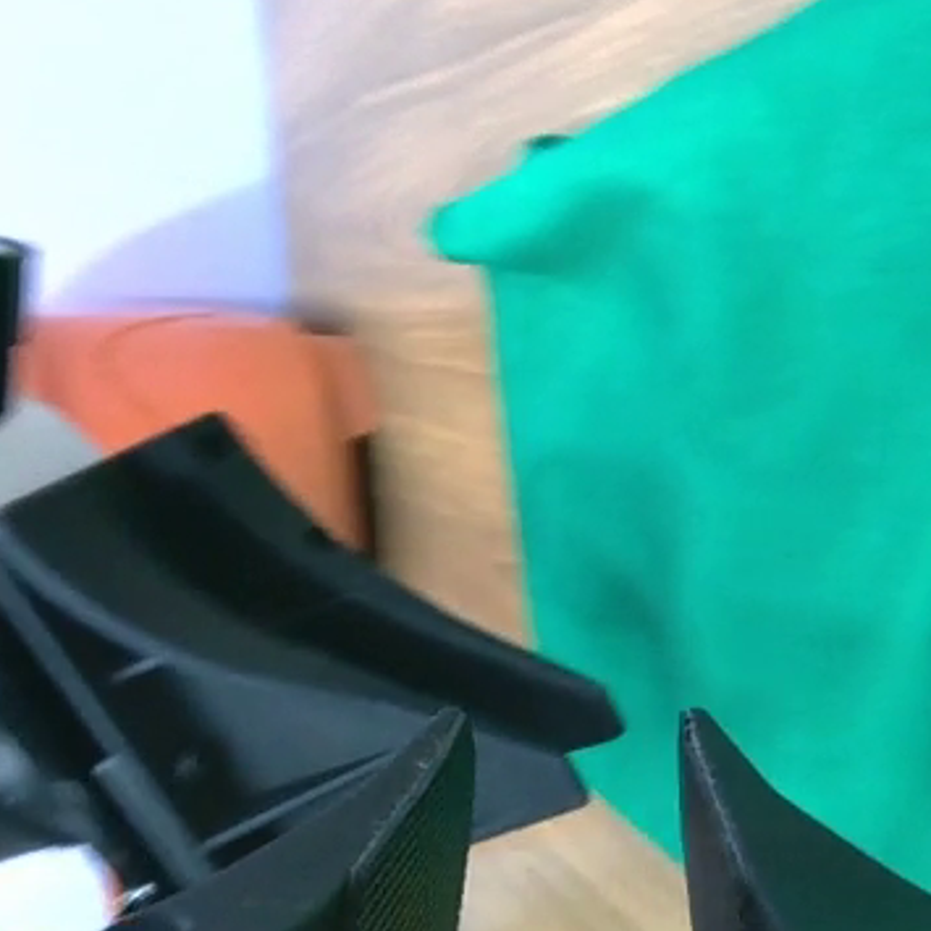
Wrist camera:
[request] Am I, at my fingertips, closer than 0.08 meters to the green cloth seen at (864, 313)?
[reply] No.
